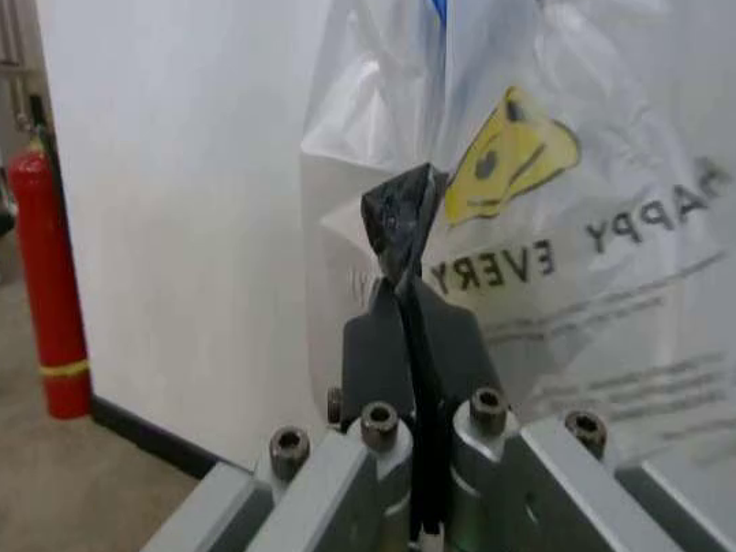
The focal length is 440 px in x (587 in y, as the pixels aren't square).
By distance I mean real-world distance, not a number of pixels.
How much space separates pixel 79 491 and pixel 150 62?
564mm

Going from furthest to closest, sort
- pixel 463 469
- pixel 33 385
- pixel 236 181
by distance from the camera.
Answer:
pixel 33 385 → pixel 236 181 → pixel 463 469

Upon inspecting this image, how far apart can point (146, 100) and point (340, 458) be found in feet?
2.40

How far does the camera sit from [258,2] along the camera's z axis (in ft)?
1.83

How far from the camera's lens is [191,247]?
68.7cm

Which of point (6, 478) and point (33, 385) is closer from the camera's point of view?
point (6, 478)

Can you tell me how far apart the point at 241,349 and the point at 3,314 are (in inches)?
48.90

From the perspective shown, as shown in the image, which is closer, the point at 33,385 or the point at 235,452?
the point at 235,452

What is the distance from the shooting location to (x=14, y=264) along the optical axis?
176.4cm

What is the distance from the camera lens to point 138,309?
77.9 centimetres

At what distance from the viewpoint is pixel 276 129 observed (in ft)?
1.89

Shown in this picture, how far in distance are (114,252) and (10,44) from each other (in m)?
2.64

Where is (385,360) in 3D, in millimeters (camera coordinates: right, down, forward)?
(4, 15, 104)

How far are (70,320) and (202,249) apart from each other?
0.45m

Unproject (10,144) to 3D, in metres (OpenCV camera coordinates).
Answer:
(-2.125, -0.586, 2.552)

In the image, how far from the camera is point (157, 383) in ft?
2.59

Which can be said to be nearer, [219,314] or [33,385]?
[219,314]

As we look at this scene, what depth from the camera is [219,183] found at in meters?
0.64

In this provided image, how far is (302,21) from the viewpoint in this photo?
0.53 meters

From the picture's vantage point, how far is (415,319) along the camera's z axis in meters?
0.12

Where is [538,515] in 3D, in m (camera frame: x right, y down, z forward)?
(0.028, 0.030, 0.073)

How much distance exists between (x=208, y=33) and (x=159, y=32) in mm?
101

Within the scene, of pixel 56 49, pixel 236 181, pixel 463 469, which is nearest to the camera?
pixel 463 469
